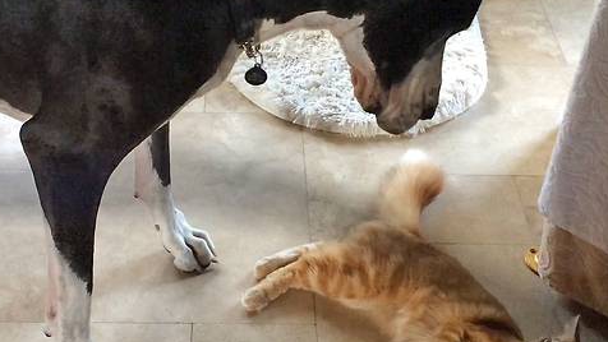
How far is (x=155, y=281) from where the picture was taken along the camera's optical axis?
157cm

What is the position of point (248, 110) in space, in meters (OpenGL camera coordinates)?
(-0.14, 0.15, -2.04)

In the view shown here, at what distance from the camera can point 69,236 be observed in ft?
3.75

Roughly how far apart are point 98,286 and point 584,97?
95 cm

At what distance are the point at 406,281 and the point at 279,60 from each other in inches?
35.1

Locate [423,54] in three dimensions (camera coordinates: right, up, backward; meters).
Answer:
(0.17, 0.17, -1.14)

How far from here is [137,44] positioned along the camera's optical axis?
1.02 metres

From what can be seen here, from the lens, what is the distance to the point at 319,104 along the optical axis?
79.1 inches

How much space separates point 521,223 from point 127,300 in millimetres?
867

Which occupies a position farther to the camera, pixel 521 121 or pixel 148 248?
pixel 521 121

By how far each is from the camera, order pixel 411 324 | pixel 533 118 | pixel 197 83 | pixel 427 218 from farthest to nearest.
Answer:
pixel 533 118 > pixel 427 218 > pixel 411 324 > pixel 197 83

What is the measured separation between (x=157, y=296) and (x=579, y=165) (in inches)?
31.9

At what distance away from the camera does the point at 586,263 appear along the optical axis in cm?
150

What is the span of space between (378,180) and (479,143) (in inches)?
12.2

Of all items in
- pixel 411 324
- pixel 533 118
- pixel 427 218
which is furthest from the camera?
pixel 533 118

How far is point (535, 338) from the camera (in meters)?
1.54

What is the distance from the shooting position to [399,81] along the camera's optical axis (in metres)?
1.17

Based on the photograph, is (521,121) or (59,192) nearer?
(59,192)

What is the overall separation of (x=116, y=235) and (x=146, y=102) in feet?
2.19

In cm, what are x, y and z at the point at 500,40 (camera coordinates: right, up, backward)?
(58, 39, -237)

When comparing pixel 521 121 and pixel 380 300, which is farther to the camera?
pixel 521 121

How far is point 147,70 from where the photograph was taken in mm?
1036

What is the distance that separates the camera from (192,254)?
158 centimetres
